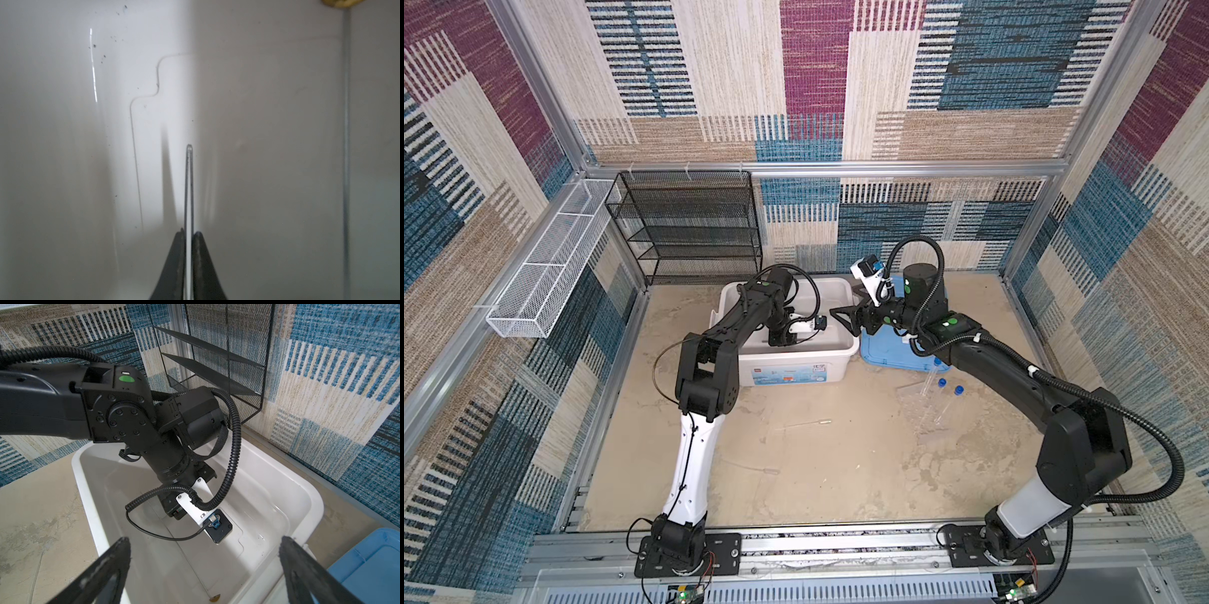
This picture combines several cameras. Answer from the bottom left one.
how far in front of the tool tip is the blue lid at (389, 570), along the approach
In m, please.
About 0.11m along the axis.

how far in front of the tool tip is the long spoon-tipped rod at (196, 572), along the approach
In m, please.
About 0.12m along the axis.

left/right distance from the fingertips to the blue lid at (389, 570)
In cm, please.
I'd say 31cm right.

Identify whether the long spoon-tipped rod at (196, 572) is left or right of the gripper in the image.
Left, that's it.

